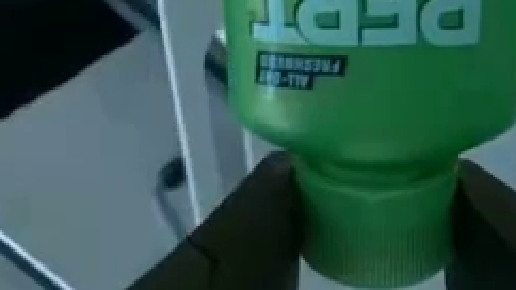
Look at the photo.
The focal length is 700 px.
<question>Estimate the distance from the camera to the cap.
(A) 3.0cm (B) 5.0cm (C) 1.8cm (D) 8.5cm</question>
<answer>(D) 8.5cm</answer>
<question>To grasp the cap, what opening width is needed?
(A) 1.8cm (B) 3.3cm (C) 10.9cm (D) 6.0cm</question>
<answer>(A) 1.8cm</answer>
